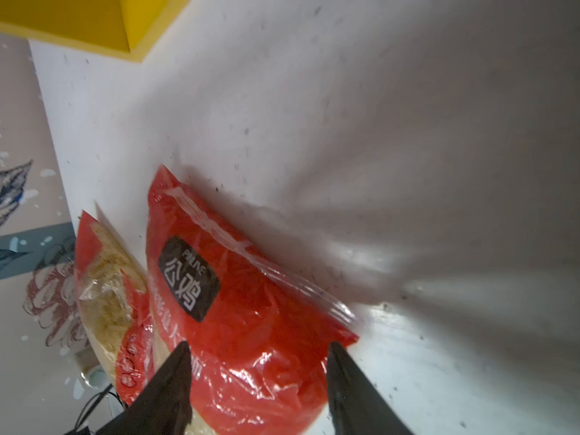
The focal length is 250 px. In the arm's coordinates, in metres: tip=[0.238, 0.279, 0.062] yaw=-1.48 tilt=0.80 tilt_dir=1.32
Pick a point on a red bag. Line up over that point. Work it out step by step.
Red bag: pixel (259, 323)
Where the gripper would land: (297, 320)
Error right in the picture ≈ -0.013 m
Error up in the picture ≈ -0.004 m
Picture right, in the arm's axes = (cos(yaw), sin(yaw)) = (cos(-1.48), sin(-1.48)) = (0.091, -0.996)
Picture up, in the arm's axes = (-sin(yaw), cos(yaw)) = (0.996, 0.091)
Move = error right × picture right + error up × picture up = -0.013 × (0.091, -0.996) + (-0.004) × (0.996, 0.091) = (-0.005, 0.013) m
Target = tip + move = (0.238, 0.279) + (-0.005, 0.013) = (0.233, 0.292) m
Length of the move = √((-0.005)² + 0.013²) = 0.014 m
Lined up to begin with (within 0.02 m)? 0.014 < 0.02, so yes
